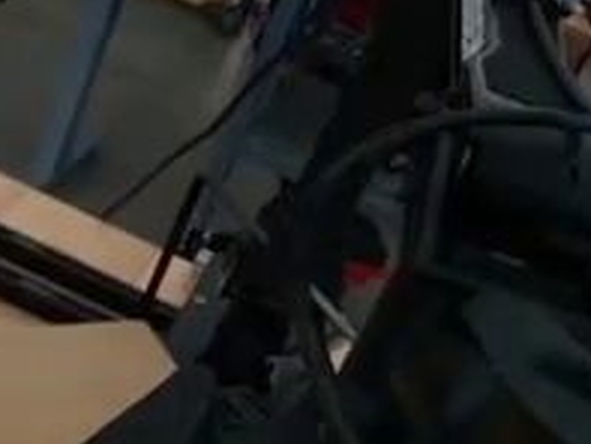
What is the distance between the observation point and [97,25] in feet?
8.150

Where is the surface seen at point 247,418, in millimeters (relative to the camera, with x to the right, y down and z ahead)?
(-22, 89, 435)

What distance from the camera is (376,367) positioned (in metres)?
0.370

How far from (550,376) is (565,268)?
0.070 meters

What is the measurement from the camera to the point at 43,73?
3.298 m

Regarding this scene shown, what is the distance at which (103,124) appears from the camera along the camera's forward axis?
308.1 cm

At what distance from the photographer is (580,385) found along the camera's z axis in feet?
0.977

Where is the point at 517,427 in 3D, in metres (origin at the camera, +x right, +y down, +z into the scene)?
(0.022, 0.020, 0.096)

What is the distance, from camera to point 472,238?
35.1cm

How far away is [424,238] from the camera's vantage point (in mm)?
342

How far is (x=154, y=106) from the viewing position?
336.3cm

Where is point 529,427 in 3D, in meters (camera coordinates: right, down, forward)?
(0.022, 0.020, 0.092)

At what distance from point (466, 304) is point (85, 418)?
14.38 inches

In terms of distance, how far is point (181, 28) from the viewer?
13.754 feet
